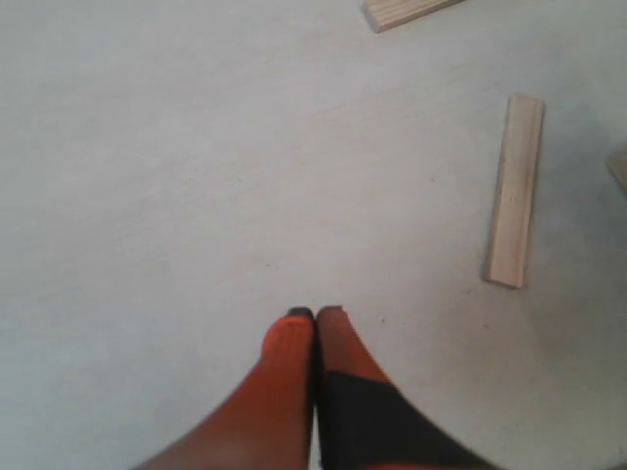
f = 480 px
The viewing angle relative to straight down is 17°.
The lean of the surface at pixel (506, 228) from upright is 88°.
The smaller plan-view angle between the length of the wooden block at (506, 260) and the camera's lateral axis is 75°.
